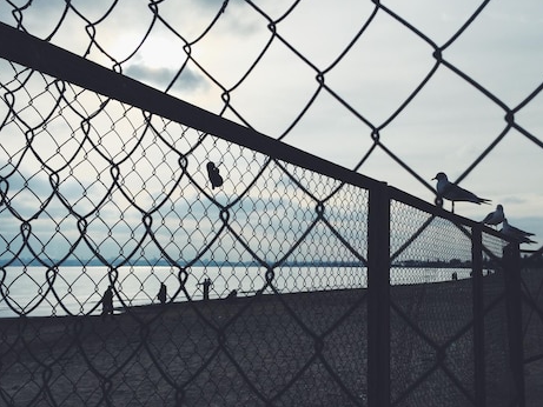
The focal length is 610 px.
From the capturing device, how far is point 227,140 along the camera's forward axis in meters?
1.67

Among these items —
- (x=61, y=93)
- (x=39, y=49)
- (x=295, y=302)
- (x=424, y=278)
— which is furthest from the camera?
(x=424, y=278)

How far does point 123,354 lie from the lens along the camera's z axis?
39.3ft

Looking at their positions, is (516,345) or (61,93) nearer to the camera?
(61,93)

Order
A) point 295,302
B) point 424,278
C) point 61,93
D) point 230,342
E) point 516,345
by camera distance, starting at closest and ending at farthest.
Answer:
point 61,93 → point 295,302 → point 424,278 → point 516,345 → point 230,342

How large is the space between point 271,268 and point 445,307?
145 inches

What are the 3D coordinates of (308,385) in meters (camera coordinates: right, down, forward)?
(0.49, 2.42, 8.01)

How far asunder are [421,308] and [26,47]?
3516 mm

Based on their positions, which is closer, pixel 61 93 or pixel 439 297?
pixel 61 93

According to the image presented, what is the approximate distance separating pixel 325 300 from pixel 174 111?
3222mm

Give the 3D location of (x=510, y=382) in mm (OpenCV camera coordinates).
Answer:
(2596, 1952, 6426)

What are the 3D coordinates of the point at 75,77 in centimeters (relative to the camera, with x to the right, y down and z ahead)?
(-51, -33, 161)

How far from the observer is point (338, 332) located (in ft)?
28.0

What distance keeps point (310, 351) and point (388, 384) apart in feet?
28.4

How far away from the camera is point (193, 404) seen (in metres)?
7.53

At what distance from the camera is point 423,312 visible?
14.8 ft

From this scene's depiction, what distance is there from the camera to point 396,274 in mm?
3848

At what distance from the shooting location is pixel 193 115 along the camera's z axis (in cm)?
161

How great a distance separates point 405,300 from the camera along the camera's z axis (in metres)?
4.06

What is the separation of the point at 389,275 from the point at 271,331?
12.7m

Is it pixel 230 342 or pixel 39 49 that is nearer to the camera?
pixel 39 49

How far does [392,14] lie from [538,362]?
10306 mm

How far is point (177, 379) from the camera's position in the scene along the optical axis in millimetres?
9230
